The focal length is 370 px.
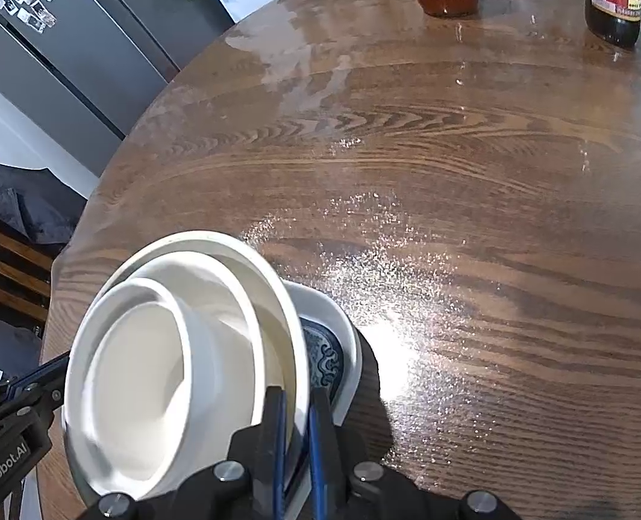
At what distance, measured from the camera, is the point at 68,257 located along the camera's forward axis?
0.341 metres

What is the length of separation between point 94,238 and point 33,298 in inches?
24.19

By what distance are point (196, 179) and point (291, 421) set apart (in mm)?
255

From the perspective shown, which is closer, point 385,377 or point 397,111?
point 385,377

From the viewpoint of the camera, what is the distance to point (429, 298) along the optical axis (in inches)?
7.39

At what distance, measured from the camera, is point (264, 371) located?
113 mm

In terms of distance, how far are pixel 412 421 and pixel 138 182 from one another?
342 millimetres

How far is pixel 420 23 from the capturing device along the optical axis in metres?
0.326

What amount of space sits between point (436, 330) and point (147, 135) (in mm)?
394

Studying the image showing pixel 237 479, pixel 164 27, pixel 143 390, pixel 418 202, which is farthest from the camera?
pixel 164 27

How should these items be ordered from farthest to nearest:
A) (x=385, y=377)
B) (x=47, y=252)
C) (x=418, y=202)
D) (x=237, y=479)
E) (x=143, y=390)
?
1. (x=47, y=252)
2. (x=418, y=202)
3. (x=385, y=377)
4. (x=143, y=390)
5. (x=237, y=479)

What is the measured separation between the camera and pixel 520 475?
5.09 inches

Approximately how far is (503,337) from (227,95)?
0.354 metres

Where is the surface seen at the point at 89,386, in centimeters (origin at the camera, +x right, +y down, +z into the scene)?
(-10.3, 5.4, 13.4)

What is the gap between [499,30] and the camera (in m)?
0.284

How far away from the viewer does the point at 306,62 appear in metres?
0.348

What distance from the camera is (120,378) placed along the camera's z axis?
144 mm

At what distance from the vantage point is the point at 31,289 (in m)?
0.707

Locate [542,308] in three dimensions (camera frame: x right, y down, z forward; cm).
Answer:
(11.4, 2.1, 16.3)

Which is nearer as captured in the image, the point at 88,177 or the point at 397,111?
the point at 397,111

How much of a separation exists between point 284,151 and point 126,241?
164 millimetres

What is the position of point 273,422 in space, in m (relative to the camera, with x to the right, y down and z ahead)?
(-0.012, 0.044, 0.094)

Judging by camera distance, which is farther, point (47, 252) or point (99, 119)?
point (99, 119)
